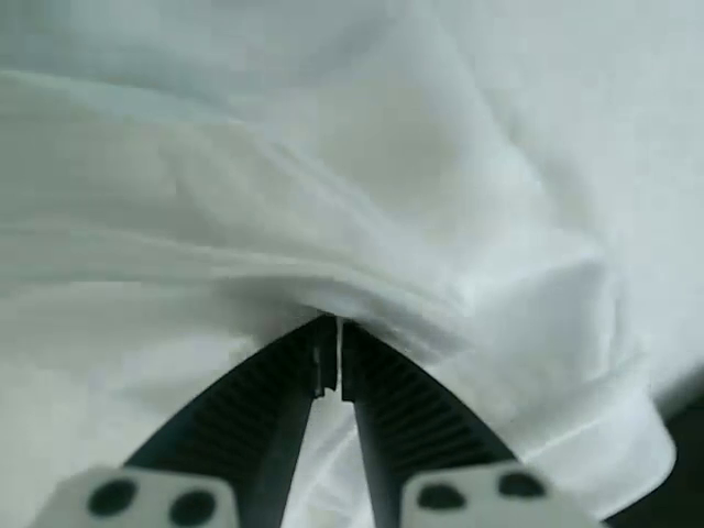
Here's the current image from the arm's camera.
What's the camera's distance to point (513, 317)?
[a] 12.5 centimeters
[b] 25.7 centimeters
[a] 12.5 centimeters
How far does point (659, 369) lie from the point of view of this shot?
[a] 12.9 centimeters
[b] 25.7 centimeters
[a] 12.9 centimeters
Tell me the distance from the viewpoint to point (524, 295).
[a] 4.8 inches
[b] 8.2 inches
[a] 4.8 inches
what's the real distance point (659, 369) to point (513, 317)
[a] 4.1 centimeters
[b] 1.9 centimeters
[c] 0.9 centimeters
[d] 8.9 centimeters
[a] 4.1 centimeters
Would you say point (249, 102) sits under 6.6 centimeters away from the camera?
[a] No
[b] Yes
[a] No
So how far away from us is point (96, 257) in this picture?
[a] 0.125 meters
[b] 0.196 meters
[a] 0.125 meters
